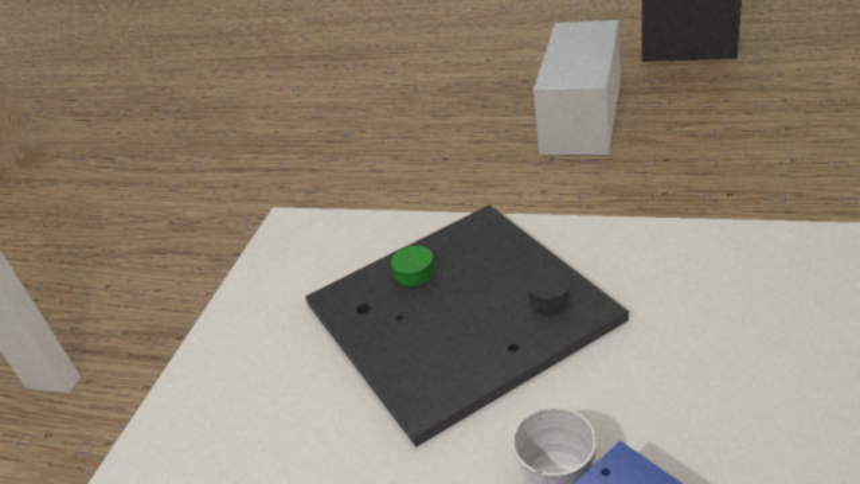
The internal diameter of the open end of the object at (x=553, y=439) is 55 mm.
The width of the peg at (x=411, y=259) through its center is 40 mm.
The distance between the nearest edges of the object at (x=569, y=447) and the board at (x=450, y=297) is 63 mm.
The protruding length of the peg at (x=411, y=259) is 16 mm.
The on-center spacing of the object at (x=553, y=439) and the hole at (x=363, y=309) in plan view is 249 mm.
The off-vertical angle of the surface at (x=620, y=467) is 90 degrees.
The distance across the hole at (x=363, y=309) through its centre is 14 mm.
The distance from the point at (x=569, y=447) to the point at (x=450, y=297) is 196 mm.
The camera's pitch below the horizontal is 37 degrees.
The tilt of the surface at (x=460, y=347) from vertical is 90 degrees.
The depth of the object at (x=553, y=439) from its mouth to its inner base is 40 mm.
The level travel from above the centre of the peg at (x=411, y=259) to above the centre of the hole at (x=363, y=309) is 65 mm.
